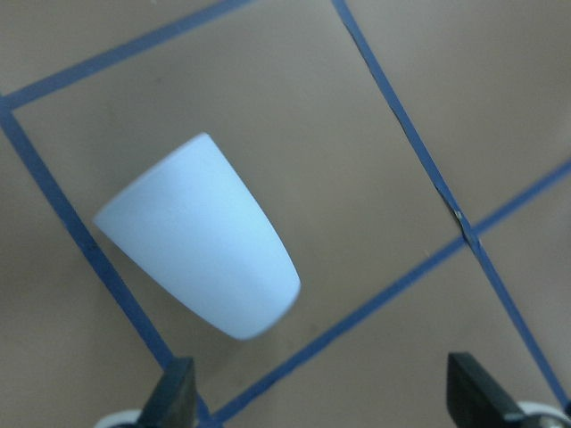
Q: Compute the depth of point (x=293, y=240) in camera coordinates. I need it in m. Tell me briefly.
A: Roughly 0.292 meters from the viewpoint.
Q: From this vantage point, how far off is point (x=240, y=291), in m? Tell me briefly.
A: Estimated at 0.221 meters.
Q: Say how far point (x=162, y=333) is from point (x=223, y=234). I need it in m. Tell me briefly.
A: ~0.094 meters
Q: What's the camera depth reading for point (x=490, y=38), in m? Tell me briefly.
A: Estimated at 0.350 meters.
